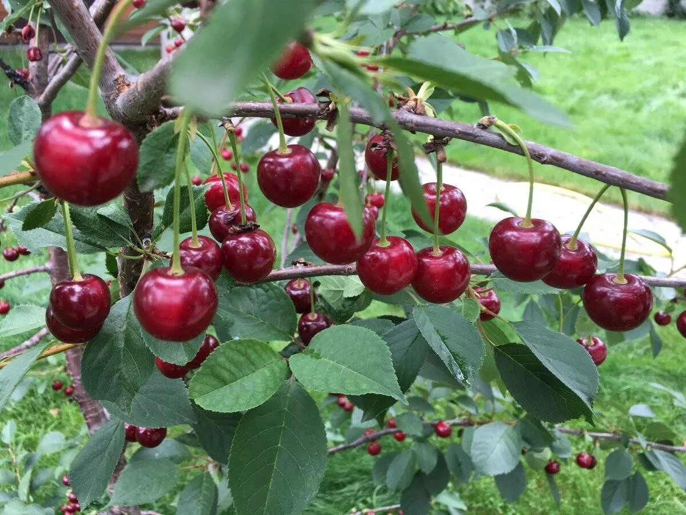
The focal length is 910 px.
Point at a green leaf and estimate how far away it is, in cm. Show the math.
Position in the image: (347, 363)
Opposite edges: (292, 356), (394, 372)
Apparent span = √((394 - 292)² + (372 - 356)²) = 103 px
Physical span ≈ 2.9 cm
Depth = focal length × physical span / apparent span = 910 × 2.9 / 103 = 25.6 cm
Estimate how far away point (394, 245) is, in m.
0.271
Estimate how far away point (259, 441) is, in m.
0.263
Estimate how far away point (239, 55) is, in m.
0.154
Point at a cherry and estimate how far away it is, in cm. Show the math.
Position in the image: (84, 158)
Opposite edges: (34, 143), (135, 172)
Apparent span = √((135 - 34)² + (172 - 143)²) = 105 px
Physical span ≈ 2.2 cm
Depth = focal length × physical span / apparent span = 910 × 2.2 / 105 = 19.1 cm
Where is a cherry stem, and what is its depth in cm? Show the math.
Position in the image: (584, 217)
Opposite edges: (569, 248), (606, 184)
Apparent span = √((606 - 569)² + (248 - 184)²) = 74 px
Physical span ≈ 2.3 cm
Depth = focal length × physical span / apparent span = 910 × 2.3 / 74 = 28.3 cm
